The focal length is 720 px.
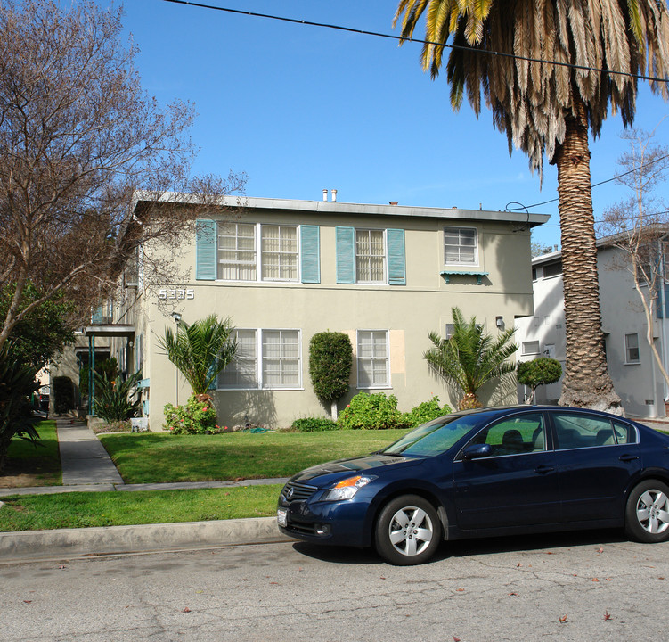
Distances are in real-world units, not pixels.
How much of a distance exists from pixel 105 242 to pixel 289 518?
243 inches

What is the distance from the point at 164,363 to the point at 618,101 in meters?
12.8

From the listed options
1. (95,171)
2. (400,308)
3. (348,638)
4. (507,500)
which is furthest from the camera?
(400,308)

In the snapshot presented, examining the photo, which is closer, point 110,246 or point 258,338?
point 110,246

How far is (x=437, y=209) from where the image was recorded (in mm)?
20703

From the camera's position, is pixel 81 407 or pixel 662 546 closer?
pixel 662 546

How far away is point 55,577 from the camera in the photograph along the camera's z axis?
6484mm

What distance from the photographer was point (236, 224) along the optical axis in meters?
19.2

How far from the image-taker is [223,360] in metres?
18.1

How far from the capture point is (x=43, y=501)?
29.1ft

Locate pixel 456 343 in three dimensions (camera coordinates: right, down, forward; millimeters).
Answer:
(3388, 631, 20000)

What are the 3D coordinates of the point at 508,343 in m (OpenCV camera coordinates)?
(5.23, 0.68, 21.69)

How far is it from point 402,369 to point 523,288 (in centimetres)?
474

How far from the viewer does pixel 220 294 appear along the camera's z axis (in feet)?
62.0

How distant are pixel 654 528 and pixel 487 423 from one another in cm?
205

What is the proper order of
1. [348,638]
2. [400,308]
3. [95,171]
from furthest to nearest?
[400,308]
[95,171]
[348,638]

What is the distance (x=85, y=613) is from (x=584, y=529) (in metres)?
4.78

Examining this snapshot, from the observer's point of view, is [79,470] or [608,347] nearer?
[79,470]

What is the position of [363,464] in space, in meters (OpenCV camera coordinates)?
(0.29, 1.41, 7.13)

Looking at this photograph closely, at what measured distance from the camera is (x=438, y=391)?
2061 cm

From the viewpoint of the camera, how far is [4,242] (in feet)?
36.8

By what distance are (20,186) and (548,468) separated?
790cm

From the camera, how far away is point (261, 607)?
17.9ft
